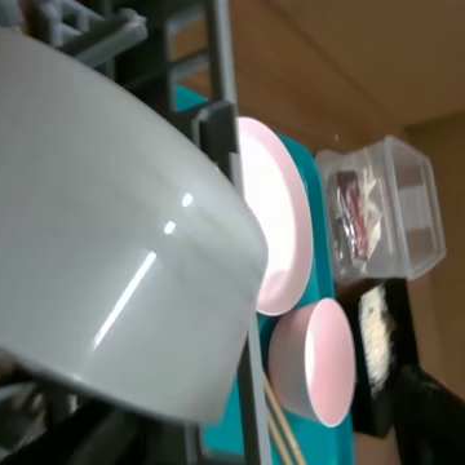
As a diptych made by cutting this image in two, which panel omits the pink bowl at (310,346), right or left?
left

Which image direction, left or right, takes a centred tool away from the teal tray at (327,443)?
left

